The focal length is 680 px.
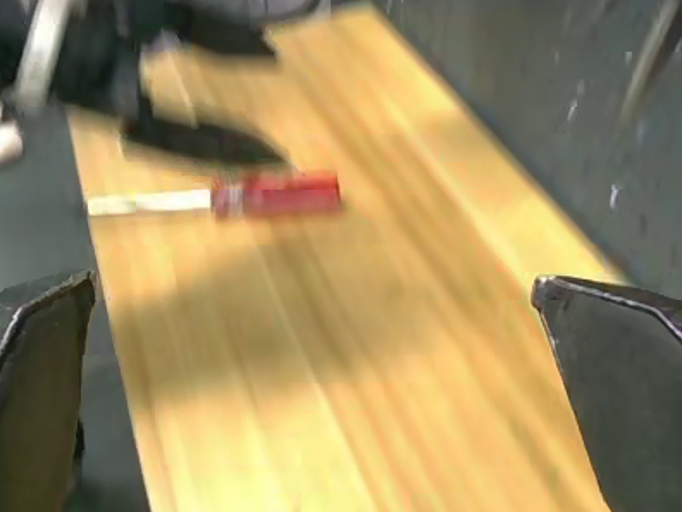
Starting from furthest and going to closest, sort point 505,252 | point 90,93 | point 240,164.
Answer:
point 505,252, point 240,164, point 90,93

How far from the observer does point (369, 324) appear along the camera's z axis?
37.8 cm

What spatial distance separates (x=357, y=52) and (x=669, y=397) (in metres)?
0.523

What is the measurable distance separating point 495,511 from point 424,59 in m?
0.355

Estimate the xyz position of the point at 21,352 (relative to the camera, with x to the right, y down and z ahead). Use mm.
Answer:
(-35, 11, 71)

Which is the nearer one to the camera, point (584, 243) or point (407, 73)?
point (584, 243)

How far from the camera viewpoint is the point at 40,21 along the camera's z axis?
0.246 metres

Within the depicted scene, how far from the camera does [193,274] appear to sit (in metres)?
0.400

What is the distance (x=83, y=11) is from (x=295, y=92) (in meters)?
0.281

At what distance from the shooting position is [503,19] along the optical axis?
1.413 ft

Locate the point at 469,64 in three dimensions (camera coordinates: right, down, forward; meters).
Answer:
(0.091, -0.136, 0.486)

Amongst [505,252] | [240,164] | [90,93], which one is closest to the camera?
[90,93]

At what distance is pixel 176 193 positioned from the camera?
44.5cm

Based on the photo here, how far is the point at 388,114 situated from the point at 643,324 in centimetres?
43.7

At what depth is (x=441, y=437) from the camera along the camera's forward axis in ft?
1.103

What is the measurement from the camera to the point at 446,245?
418 mm

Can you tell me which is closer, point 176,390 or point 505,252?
point 176,390

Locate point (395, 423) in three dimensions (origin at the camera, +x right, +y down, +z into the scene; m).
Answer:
(0.026, 0.081, 0.340)

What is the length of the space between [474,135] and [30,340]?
1.465 ft

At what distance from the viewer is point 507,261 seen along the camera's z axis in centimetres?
41.0

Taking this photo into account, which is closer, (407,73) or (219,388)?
(219,388)

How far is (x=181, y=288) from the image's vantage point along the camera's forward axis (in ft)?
1.288

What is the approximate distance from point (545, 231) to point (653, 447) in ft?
1.171
